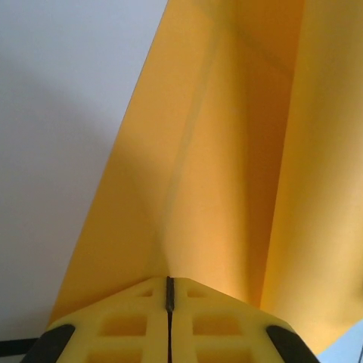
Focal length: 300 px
Please find the distance between the paper seen at x=227, y=151 and the gripper's fingertips. Roughly is fine. Don't use digits.
=> two inches
